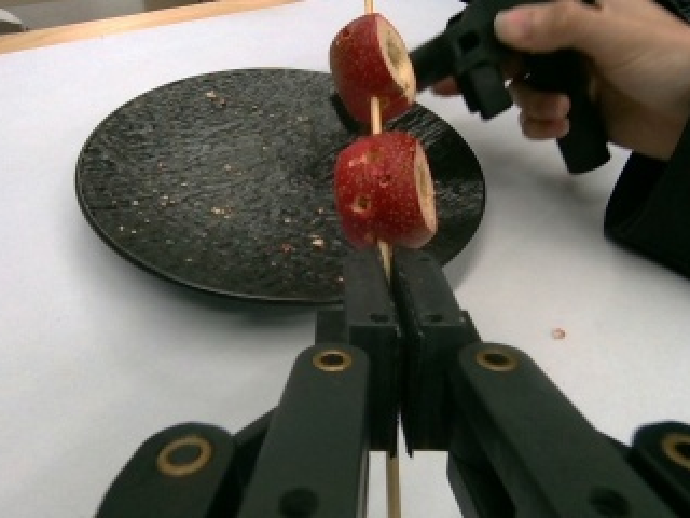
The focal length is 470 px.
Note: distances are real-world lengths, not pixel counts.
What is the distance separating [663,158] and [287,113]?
216 mm

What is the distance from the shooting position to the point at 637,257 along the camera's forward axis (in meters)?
0.26

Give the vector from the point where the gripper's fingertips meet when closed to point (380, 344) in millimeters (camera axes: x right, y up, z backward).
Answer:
(-2, -7, 35)

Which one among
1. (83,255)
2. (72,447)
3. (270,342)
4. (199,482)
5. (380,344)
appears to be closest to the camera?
(199,482)

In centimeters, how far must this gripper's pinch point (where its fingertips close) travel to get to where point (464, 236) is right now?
11.8

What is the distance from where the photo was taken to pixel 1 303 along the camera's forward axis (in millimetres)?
190

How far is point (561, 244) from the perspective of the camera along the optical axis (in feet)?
0.84

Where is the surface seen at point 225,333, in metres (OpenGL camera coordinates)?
(-0.049, -0.031, -0.192)

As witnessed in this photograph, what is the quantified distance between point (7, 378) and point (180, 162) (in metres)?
0.13

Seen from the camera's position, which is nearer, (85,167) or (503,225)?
(85,167)

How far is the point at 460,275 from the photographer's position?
232mm

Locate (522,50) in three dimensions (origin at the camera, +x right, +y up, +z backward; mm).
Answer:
(88, 103, -232)

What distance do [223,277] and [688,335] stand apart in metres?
0.21

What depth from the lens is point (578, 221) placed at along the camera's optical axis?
274mm

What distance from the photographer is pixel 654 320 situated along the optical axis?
224 mm

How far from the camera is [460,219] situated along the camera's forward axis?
231 millimetres

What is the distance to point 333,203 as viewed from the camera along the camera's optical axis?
0.24 meters

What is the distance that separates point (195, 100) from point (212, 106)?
0.01 m

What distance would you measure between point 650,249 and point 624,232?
0.050ft

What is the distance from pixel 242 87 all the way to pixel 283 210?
0.12 m

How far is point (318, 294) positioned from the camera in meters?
0.18

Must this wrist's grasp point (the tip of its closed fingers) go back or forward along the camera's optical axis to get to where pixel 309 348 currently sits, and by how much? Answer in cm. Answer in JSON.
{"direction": "back", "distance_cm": 3.8}

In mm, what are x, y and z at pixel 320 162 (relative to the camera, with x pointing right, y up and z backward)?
(-14, 55, -270)

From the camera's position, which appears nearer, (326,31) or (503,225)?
(503,225)

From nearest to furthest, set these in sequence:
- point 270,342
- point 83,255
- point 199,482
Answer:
point 199,482 < point 270,342 < point 83,255

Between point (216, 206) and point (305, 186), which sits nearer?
point (216, 206)

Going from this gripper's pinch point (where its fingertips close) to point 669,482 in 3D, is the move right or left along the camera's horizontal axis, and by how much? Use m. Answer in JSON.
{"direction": "right", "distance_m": 0.028}
